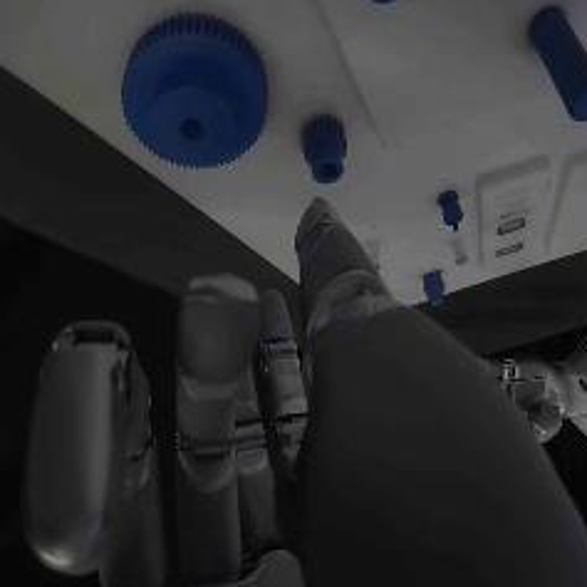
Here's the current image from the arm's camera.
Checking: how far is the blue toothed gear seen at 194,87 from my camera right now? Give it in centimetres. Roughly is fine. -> Maybe 11 cm.
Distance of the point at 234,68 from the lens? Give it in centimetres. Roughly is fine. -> 12 cm.
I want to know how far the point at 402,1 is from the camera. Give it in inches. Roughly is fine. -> The depth is 4 in.
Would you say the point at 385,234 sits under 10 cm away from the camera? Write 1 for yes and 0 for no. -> 0
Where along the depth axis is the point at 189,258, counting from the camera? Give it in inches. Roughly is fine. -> Its depth is about 10 in.
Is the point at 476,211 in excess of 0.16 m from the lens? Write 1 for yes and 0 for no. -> 1
